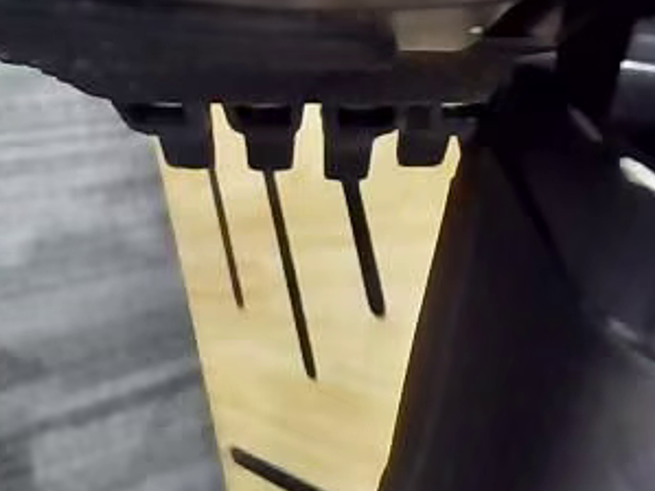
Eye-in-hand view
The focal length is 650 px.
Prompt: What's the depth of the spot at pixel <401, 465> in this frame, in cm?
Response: About 7.4cm

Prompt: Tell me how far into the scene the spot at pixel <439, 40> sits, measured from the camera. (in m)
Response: About 0.065m

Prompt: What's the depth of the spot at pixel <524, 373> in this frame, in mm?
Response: About 56mm

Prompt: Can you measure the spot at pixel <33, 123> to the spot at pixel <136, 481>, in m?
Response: About 0.372m

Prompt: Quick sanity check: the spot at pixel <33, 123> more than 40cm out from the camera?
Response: Yes

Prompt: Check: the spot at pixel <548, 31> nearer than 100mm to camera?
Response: Yes

